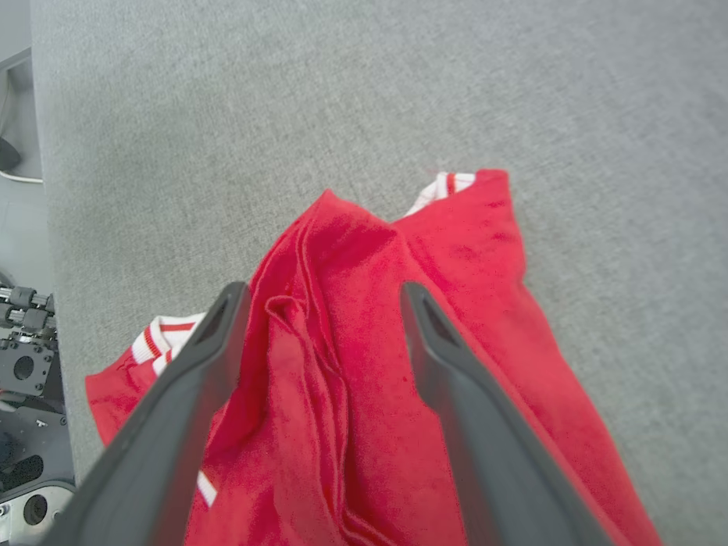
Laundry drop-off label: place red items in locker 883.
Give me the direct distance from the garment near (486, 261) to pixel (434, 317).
1.9 inches.
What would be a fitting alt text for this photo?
A rumpled red garment with white-and-red striped trim lies on a grey surface beneath two dark gripper fingers.
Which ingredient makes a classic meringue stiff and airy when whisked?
Egg whites make a meringue stiff and airy when they are whisked.
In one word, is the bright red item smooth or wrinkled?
Wrinkled
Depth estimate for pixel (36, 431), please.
14.9 inches.
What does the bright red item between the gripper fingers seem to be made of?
Soft woven or knitted fabric
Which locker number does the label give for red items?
The label says red items go in locker 883.
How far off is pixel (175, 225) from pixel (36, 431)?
15.3 inches.
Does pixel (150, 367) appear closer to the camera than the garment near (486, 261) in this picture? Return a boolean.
False
